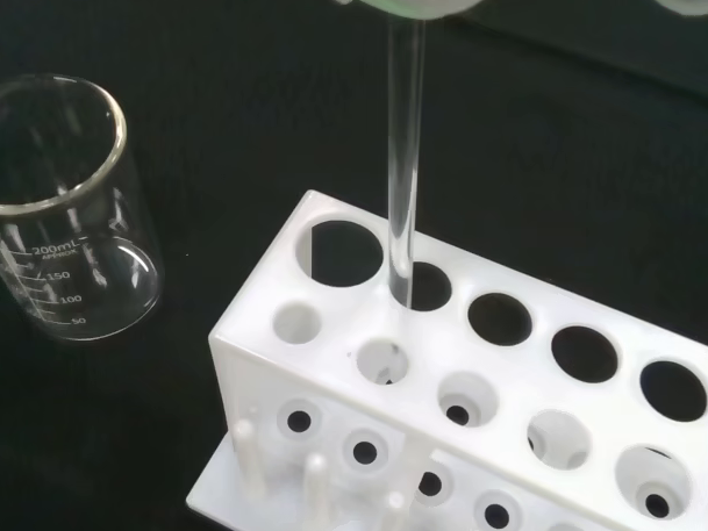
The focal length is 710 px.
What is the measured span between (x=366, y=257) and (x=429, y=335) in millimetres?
137

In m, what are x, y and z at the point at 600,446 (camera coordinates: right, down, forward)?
(0.073, 0.054, 0.212)

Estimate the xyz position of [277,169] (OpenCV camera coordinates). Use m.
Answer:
(-0.042, -0.054, 0.393)

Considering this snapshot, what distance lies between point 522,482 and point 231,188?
23.5 cm

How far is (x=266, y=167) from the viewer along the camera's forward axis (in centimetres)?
39.3

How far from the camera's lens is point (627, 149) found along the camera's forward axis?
413 mm

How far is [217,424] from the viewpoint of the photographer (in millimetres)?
307

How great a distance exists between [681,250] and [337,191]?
0.183m

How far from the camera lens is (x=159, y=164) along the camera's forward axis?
1.281 feet

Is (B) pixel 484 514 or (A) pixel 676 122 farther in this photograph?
(A) pixel 676 122

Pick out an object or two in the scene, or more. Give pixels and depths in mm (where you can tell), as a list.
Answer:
- beaker [59,207]
- rack [505,389]: 220 mm
- rod [402,172]

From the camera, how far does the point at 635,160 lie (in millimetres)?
408

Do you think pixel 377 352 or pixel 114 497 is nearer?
pixel 377 352

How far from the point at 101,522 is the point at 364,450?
4.22 inches

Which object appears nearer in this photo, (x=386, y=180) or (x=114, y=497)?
(x=114, y=497)

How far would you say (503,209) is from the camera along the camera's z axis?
1.257ft

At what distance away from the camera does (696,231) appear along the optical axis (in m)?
0.381

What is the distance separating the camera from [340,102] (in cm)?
42.5
